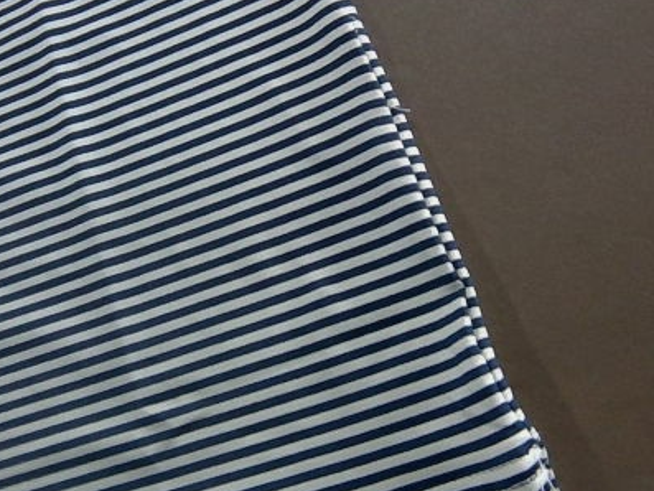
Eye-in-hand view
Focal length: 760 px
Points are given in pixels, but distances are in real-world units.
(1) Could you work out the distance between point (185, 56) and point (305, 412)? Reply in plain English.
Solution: Roughly 13.5 cm.
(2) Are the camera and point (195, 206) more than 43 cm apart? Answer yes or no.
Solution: no
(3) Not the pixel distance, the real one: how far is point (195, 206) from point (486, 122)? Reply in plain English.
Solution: Best guess: 10.6 cm.
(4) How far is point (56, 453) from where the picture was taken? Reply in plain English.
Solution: It's about 27.0 cm away.
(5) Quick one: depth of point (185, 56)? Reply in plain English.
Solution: It's 28.0 cm away.
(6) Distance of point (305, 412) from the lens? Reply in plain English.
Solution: 25.1 cm, roughly.
